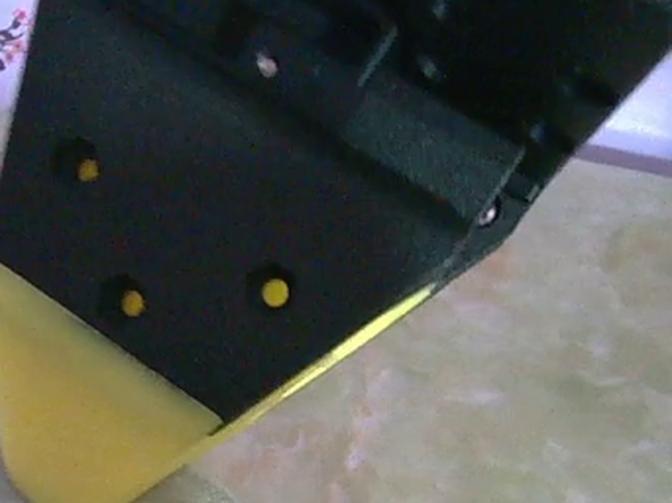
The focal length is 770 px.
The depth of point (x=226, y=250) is 8.4 centimetres.
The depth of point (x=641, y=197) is 57.0 centimetres.
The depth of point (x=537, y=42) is 7.7 centimetres.
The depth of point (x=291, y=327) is 8.4 centimetres.
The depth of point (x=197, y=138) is 8.5 centimetres.
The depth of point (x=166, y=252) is 8.5 centimetres.
